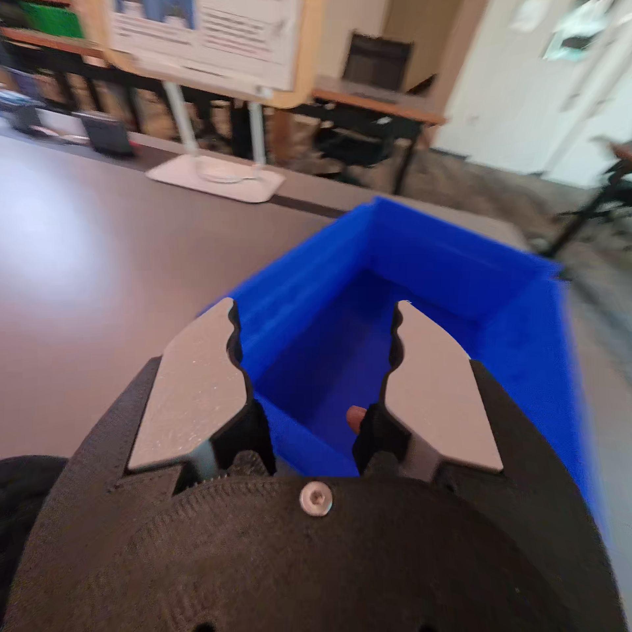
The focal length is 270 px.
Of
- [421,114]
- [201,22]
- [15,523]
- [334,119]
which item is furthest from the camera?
[334,119]

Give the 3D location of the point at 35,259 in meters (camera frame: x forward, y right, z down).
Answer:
(0.308, -0.327, -0.066)

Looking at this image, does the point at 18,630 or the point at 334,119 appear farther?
the point at 334,119

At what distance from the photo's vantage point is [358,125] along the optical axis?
146.1cm

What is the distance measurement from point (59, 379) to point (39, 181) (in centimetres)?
40.9

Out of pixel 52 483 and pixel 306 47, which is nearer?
pixel 52 483

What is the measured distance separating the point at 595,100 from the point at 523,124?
0.73 meters

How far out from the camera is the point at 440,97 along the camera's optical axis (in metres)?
3.90

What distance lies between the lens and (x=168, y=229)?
0.39m

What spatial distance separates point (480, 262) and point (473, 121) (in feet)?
15.33

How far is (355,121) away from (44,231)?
1571 millimetres

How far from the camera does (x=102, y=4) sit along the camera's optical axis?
1.256 ft

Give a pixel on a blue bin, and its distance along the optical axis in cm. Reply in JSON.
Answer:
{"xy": [533, 342], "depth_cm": 23.2}

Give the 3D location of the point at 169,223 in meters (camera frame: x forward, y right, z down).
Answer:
(0.403, -0.223, -0.141)

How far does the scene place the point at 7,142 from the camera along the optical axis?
50.2 centimetres

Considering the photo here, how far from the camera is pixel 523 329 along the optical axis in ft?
0.85

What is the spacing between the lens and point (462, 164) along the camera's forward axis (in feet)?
12.33

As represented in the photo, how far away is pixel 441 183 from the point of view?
3.02m
